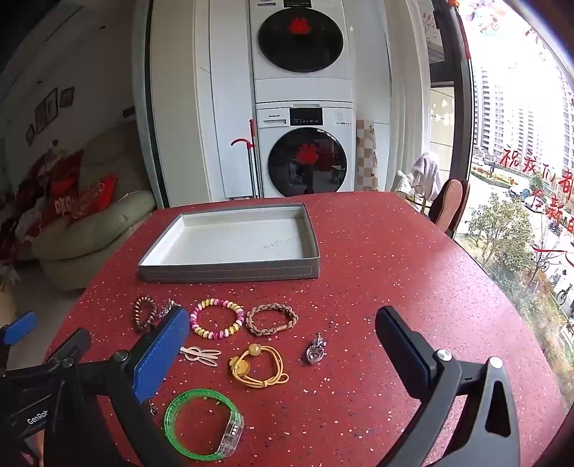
[INFO] nearest pick (the empty grey tray at (229, 271), the pale clip at (201, 354)): the pale clip
[INFO] nearest pick (the surface at (428, 182), the surface at (413, 314)): the surface at (413, 314)
[INFO] nearest pick (the silver pendant at (316, 349), the red speckled table at (394, 258)): the silver pendant
[INFO] nearest pick (the surface at (153, 87), the surface at (95, 194)): the surface at (153, 87)
[INFO] nearest pick (the surface at (405, 148), the surface at (234, 320)): the surface at (234, 320)
